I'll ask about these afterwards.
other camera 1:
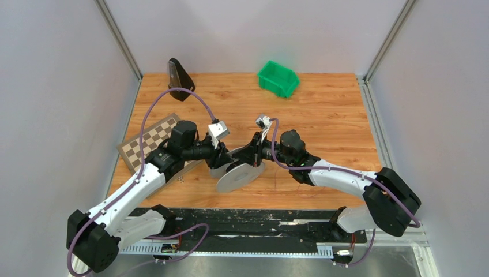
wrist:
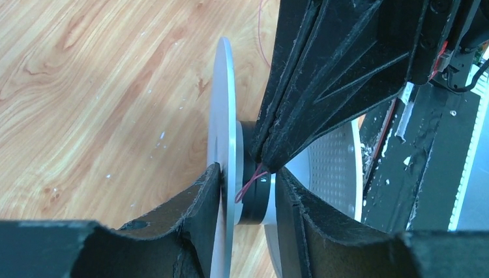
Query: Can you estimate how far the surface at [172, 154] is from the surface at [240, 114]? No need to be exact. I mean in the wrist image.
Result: Roughly 92mm
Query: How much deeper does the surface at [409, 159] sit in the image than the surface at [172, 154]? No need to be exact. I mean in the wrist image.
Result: Roughly 50mm
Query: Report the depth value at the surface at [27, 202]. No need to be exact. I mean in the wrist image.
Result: Roughly 282mm
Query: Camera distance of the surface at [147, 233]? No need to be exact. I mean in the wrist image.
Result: Roughly 65mm
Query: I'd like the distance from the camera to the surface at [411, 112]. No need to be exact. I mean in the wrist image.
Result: Roughly 384mm
